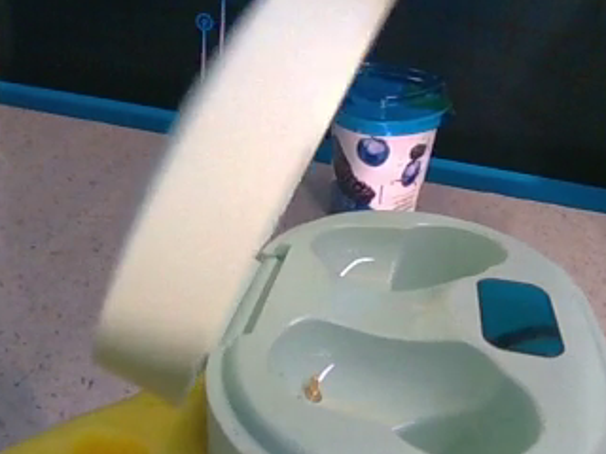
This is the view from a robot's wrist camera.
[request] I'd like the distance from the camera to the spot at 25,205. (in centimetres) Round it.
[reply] 57 cm
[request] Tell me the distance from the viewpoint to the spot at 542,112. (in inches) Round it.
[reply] 26 in
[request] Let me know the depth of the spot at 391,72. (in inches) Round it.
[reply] 21 in
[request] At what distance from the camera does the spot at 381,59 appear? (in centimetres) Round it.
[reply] 67 cm
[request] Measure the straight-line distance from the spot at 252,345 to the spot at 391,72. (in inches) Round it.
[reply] 19 in
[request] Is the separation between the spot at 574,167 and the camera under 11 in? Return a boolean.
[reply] false
